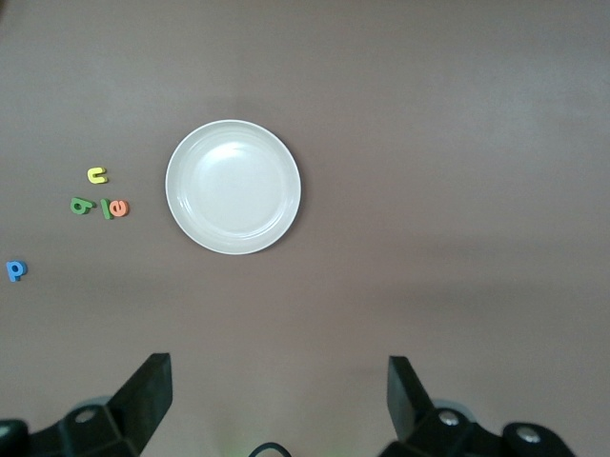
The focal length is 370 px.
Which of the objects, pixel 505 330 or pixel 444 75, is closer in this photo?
pixel 444 75

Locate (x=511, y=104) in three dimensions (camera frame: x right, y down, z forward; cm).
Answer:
(29.8, -18.4, 53.5)

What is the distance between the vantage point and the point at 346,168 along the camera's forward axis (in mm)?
558

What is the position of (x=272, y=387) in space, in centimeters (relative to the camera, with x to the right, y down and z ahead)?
(-6.1, 27.1, 63.1)

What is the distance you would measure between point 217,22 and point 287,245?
1.112ft

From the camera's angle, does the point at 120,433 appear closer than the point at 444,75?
Yes

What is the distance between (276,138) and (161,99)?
0.183 meters

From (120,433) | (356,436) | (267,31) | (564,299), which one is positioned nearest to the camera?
(120,433)

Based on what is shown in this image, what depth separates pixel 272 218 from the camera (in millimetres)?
568

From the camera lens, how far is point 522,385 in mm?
618

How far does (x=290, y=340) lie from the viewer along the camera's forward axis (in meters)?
0.612

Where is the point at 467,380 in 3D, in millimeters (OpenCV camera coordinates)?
(271, 255, 620)

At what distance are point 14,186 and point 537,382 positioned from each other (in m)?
0.906

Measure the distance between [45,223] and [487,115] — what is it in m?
0.701

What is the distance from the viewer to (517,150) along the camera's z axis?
0.548 metres

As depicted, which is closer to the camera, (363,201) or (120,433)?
(120,433)

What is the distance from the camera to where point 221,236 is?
573 millimetres

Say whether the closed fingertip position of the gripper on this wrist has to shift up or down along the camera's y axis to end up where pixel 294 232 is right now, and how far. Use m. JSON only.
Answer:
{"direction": "up", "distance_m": 0.055}

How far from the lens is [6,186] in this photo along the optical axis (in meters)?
0.570

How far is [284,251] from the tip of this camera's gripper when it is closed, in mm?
422

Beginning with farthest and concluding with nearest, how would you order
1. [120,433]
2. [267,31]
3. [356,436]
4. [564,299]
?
1. [356,436]
2. [564,299]
3. [267,31]
4. [120,433]

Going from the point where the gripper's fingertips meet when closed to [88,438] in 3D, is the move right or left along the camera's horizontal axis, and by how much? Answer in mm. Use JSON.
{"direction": "left", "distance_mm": 47}

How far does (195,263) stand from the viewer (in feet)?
1.937

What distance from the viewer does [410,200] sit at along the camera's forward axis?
565 millimetres

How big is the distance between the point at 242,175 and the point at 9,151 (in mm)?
361

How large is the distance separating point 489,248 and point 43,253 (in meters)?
0.714

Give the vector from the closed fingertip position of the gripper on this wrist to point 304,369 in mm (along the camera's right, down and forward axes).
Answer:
(6, 177, 458)
